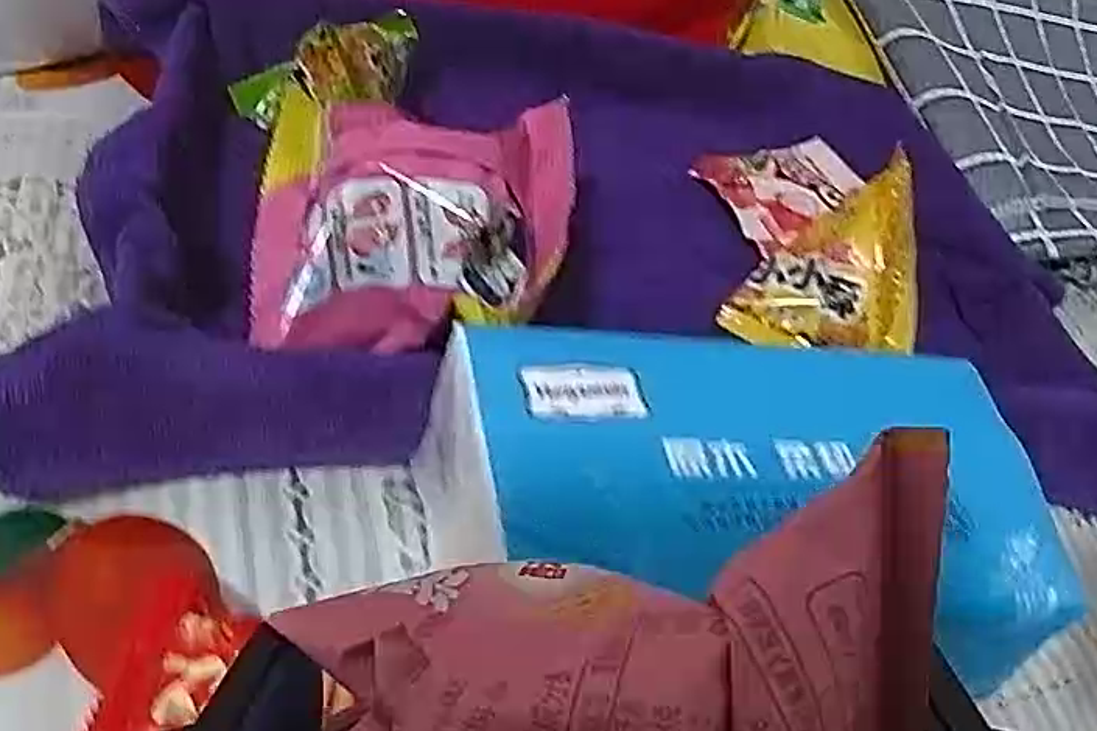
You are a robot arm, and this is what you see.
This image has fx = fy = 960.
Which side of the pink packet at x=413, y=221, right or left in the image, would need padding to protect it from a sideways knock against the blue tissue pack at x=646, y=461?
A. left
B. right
B.
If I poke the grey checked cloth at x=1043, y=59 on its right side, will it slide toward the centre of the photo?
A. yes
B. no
A.
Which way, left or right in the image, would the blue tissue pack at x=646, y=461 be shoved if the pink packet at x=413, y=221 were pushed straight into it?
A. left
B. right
B.
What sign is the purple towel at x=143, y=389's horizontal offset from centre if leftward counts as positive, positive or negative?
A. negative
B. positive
B.
